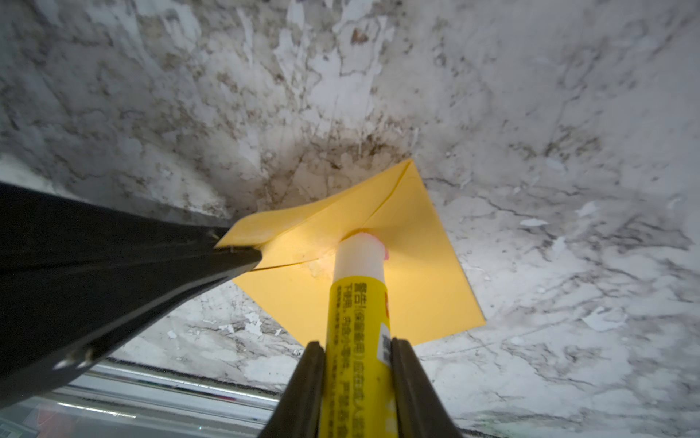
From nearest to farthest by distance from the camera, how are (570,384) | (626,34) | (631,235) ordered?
(626,34)
(631,235)
(570,384)

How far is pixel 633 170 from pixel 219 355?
249 millimetres

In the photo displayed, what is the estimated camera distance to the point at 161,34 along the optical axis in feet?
0.27

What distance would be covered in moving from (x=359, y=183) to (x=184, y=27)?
0.08m

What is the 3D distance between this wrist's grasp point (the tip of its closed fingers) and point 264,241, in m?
0.06

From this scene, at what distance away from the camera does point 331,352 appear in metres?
0.07

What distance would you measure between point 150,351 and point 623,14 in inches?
11.51

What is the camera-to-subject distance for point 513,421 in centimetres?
21.1

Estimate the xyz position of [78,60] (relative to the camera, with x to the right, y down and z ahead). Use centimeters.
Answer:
(-9.7, -5.1, 8.6)

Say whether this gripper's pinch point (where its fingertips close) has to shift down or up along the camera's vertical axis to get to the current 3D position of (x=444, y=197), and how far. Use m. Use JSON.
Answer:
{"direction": "up", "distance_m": 0.059}

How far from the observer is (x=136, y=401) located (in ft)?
0.69

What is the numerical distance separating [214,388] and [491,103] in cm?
25.2

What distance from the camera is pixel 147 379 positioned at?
0.19 metres

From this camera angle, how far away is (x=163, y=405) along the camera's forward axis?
21.2cm

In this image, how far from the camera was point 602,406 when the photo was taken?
0.19 meters

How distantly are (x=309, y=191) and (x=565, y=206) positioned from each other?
0.371 ft

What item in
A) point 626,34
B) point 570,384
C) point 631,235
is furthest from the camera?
point 570,384

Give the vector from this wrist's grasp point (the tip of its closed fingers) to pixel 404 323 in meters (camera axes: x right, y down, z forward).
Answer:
(0.031, 0.008, 0.051)

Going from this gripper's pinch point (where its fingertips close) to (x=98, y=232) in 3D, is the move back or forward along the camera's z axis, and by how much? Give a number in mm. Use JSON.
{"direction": "back", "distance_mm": 30}

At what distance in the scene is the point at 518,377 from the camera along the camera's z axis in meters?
0.18

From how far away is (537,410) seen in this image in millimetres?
200

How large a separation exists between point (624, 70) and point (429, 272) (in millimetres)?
98

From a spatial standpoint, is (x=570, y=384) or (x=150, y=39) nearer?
(x=150, y=39)

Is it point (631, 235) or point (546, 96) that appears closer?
point (546, 96)

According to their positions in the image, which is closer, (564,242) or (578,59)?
(578,59)

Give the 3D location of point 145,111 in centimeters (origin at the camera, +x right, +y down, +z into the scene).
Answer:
(-7.9, -3.8, 9.4)

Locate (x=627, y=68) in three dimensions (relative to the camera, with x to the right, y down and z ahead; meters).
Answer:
(0.093, -0.047, 0.082)
